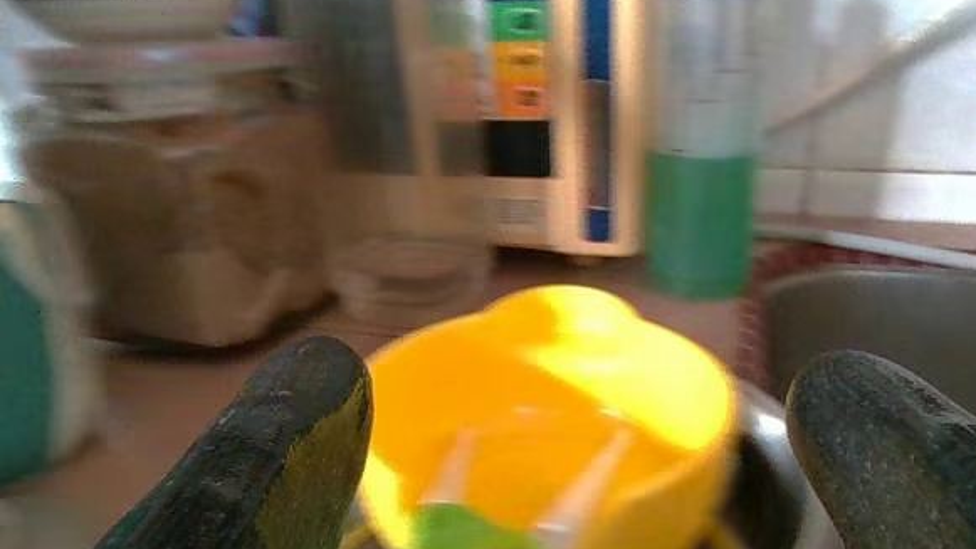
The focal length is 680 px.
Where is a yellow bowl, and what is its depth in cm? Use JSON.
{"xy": [558, 366], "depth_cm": 24.6}
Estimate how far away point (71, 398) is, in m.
0.254
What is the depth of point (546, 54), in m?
0.353
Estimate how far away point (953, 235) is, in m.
0.476
